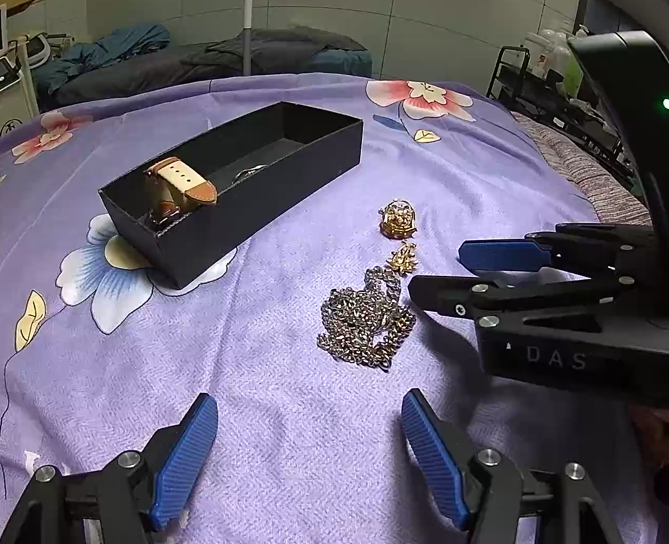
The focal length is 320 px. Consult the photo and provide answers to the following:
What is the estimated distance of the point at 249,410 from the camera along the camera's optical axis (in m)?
0.12

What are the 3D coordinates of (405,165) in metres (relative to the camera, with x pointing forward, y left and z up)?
(0.272, -0.064, 0.096)

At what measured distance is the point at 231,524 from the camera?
0.08 metres

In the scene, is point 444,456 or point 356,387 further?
point 356,387

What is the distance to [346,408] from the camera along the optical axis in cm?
12.5

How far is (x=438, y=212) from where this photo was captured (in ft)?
0.75

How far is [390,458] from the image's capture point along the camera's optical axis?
110 millimetres

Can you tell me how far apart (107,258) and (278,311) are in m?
0.14

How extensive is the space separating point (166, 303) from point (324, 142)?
0.15 m

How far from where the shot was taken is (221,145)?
0.25 m

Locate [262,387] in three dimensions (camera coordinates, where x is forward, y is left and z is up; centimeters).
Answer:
(12.9, 3.1, -4.9)

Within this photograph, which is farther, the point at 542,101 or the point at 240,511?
the point at 542,101

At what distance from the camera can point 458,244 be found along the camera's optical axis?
205 millimetres

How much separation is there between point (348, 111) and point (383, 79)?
1.11 meters

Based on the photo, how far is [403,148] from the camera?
0.28 metres

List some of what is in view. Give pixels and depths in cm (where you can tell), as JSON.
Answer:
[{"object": "tan strap", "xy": [182, 189], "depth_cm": 14.9}, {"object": "black box", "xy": [260, 205], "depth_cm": 19.8}, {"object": "black rack", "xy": [547, 95]}, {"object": "white pole", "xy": [248, 12]}]

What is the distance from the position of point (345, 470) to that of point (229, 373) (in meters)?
0.07

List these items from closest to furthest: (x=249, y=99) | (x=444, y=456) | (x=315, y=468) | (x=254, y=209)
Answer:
1. (x=444, y=456)
2. (x=315, y=468)
3. (x=254, y=209)
4. (x=249, y=99)
